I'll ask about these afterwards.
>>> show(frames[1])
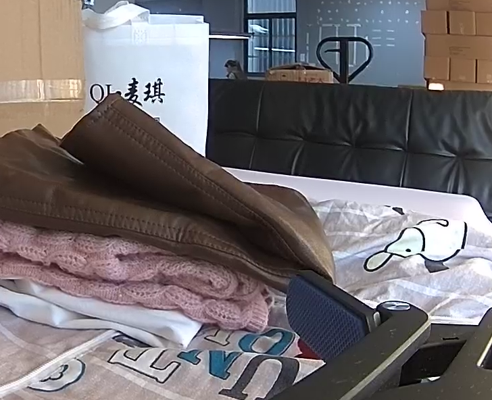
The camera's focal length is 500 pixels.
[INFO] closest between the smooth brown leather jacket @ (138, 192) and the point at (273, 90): The smooth brown leather jacket @ (138, 192)
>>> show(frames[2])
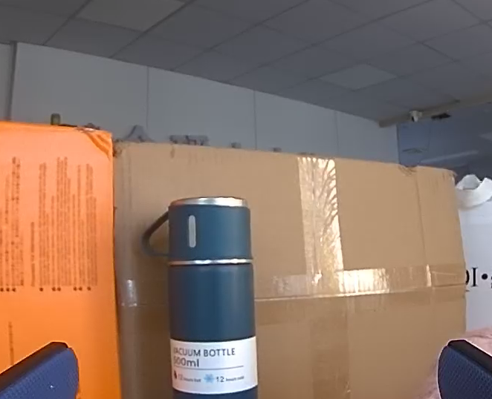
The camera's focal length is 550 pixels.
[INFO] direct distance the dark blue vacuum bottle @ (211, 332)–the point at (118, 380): 9 cm
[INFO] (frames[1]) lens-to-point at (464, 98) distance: 143 cm
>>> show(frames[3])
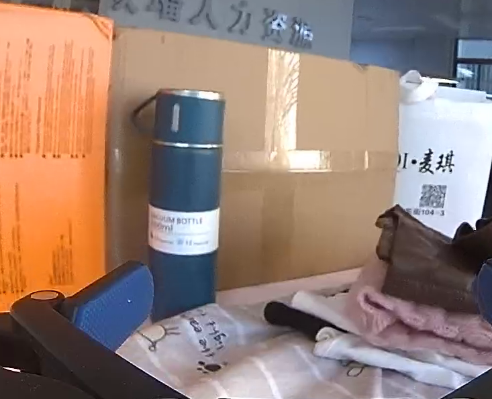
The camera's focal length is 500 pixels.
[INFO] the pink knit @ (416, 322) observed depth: 34 cm
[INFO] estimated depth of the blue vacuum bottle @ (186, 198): 43 cm
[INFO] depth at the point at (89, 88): 42 cm
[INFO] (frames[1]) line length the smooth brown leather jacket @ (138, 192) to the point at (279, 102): 147 cm
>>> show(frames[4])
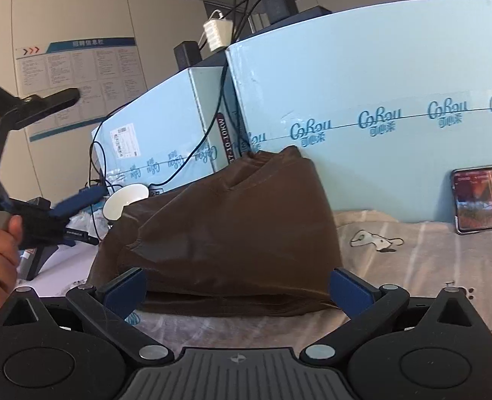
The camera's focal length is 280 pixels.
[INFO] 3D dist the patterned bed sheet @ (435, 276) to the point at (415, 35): 25 cm
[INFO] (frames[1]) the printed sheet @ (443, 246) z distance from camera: 38 cm
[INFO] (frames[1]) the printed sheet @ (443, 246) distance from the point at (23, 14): 50 cm
